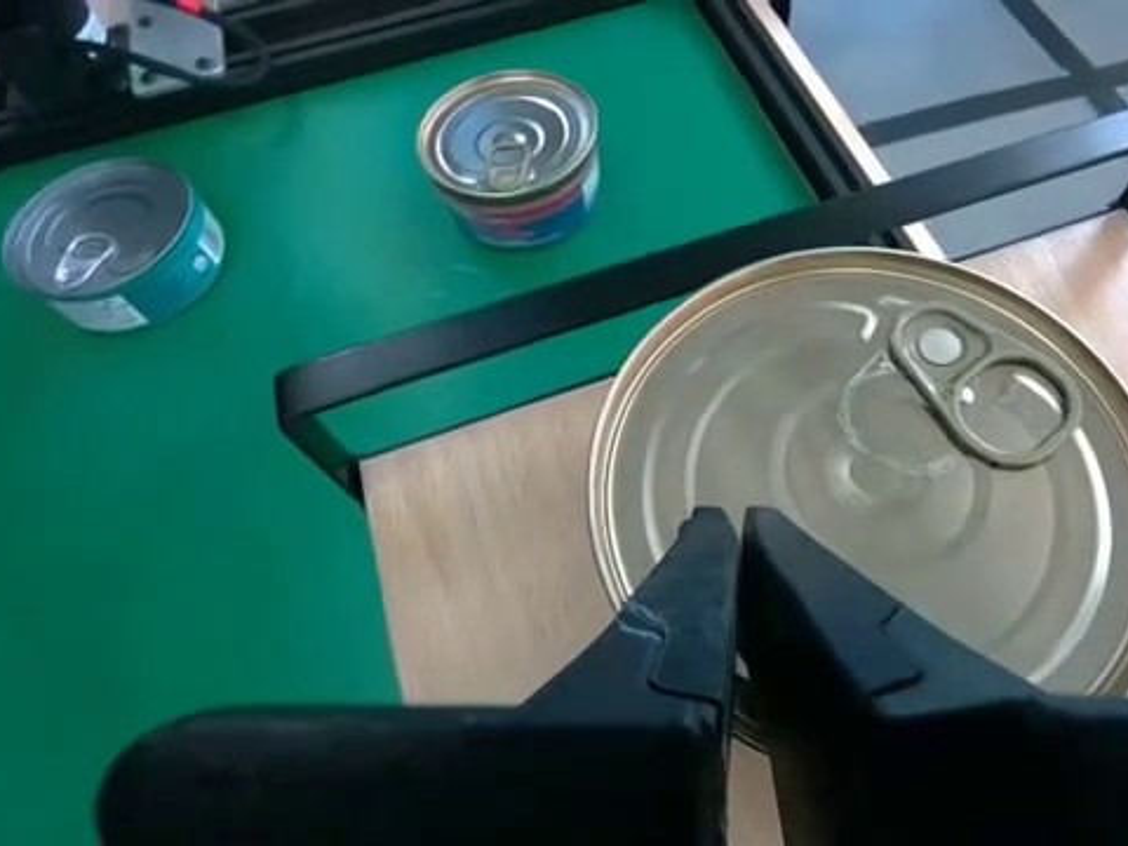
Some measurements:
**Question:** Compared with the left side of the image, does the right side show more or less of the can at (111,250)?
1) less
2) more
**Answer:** 1

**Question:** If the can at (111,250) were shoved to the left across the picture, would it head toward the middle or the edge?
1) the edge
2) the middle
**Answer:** 1

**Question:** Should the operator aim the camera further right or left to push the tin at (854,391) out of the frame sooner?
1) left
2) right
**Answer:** 1

